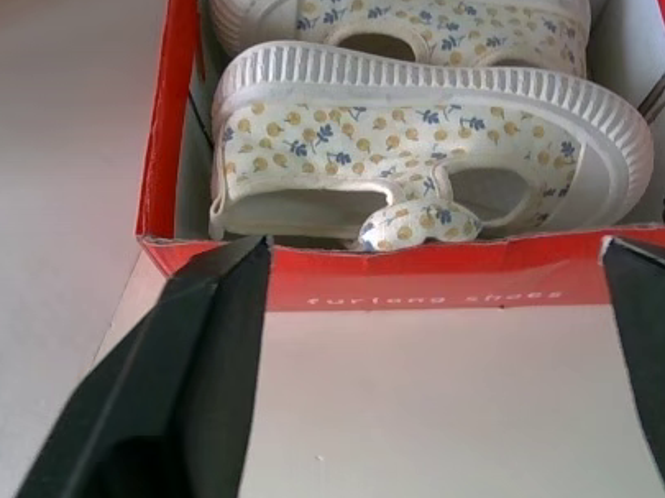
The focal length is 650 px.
[request] Am I right that the spot at pixel (486,465) is closer to the camera than the spot at pixel (4,181), or not?
[reply] Yes
[request] How far into the scene is the spot at pixel (404,61), counting from the camera?
[reply] About 23.1 cm
[request] For this image, determine the depth of the spot at pixel (225,152).
[reply] About 20.3 cm
